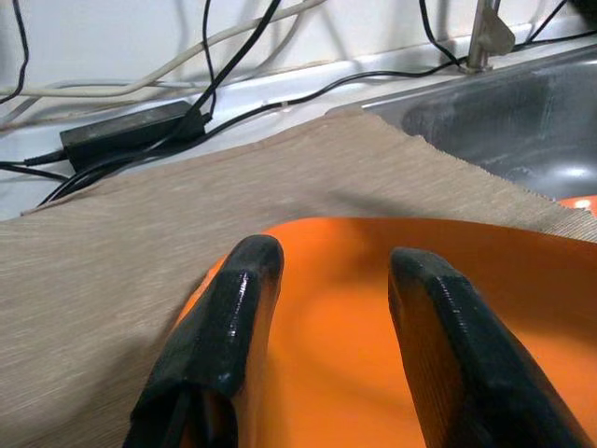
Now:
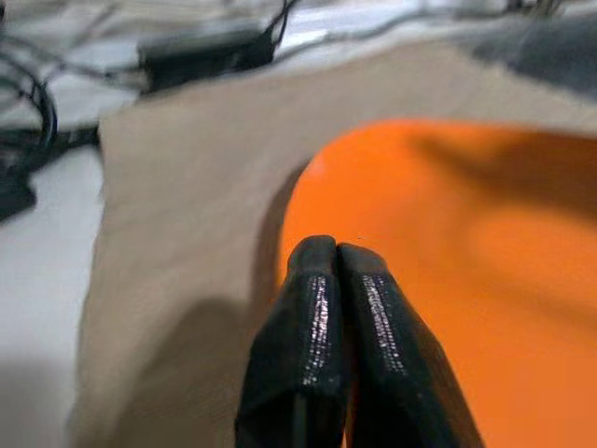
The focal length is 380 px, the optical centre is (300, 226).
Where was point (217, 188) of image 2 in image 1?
[107, 309]
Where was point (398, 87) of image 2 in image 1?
[322, 164]
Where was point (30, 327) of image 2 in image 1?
out of view
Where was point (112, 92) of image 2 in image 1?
[29, 186]
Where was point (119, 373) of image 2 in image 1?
out of view
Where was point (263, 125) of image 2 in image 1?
[175, 221]
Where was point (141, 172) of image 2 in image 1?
[31, 291]
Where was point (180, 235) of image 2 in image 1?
[50, 380]
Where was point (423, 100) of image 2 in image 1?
[343, 179]
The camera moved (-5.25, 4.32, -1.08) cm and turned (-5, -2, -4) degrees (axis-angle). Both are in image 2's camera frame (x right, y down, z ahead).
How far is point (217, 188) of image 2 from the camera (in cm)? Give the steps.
Same point in image 1: (107, 309)
Lens distortion: small
Without the rotation = (107, 309) rotated by (5, 2, 4) degrees = (122, 261)
Parallax in x = 122 - 217 = -95 px
Pixels from centre = 122 - 300 = -178 px
Depth = (focal length · move right - pixels from centre · move ahead) / parallax = (380 · (-5.25) - (-178) · (-1.08)) / (-95) = (-1995 - 192.24) / (-95) = -2187.24 / (-95) = 23.0 cm
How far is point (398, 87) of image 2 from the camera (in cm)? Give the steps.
Same point in image 1: (322, 164)
Lens distortion: small
Without the rotation = (322, 164) rotated by (5, 2, 4) degrees = (341, 131)
Parallax in x = 341 - 398 = -57 px
Pixels from centre = 341 - 300 = 41 px
Depth = (focal length · move right - pixels from centre · move ahead) / parallax = (380 · (-5.25) - 41 · (-1.08)) / (-57) = (-1995 - (-44.28)) / (-57) = -1950.72 / (-57) = 34.2 cm
